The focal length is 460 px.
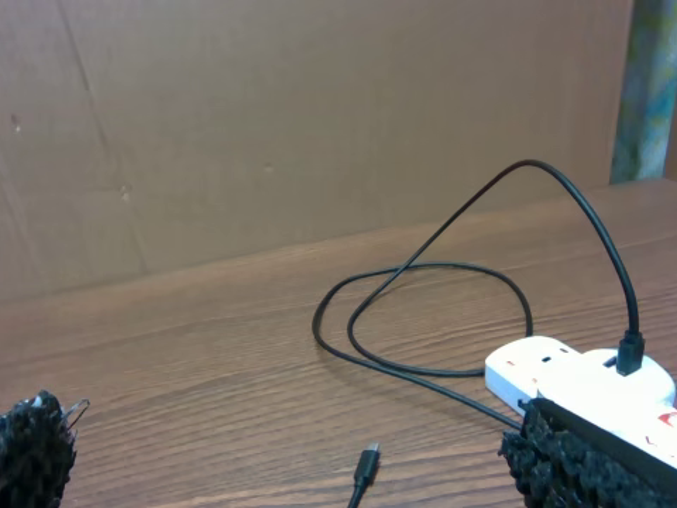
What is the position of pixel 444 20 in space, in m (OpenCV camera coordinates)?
(0.127, -0.281, 0.559)

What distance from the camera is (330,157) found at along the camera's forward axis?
603 mm

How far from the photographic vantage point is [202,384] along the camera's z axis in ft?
1.297

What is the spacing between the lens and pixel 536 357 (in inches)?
13.21

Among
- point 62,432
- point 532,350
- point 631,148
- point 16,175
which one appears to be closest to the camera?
point 62,432

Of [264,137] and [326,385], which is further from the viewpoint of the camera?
[264,137]

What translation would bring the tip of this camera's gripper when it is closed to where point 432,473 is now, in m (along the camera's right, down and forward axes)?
(0.066, 0.103, 0.197)

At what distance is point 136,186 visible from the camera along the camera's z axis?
0.577 m

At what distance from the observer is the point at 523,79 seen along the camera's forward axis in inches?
23.75

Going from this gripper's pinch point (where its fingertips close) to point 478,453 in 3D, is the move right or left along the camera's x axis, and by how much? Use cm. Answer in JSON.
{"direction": "right", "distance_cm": 9.8}

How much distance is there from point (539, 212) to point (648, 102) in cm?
23.3

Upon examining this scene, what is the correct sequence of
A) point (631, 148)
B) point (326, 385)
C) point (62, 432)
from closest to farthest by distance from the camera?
point (62, 432) → point (326, 385) → point (631, 148)

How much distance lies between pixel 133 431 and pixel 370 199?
1.346ft

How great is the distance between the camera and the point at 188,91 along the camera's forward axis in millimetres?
543

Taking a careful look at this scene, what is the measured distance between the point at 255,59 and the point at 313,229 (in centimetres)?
23.0

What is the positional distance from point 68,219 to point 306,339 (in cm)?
38.0

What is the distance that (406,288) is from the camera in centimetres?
49.3

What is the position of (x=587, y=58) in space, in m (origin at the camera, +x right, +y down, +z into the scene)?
(0.316, -0.249, 0.606)

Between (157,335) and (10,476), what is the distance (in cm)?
43.2

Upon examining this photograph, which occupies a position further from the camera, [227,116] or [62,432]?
[227,116]

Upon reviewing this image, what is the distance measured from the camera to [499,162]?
644mm

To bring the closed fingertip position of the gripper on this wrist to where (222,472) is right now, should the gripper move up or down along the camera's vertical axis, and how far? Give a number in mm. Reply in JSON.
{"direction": "down", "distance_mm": 116}

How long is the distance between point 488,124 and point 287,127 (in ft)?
0.874

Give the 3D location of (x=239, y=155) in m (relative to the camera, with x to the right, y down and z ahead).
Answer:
(-0.129, -0.127, 0.583)

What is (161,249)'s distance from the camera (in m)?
0.615

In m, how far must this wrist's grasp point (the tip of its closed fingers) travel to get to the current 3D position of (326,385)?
0.289

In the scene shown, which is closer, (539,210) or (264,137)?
(264,137)
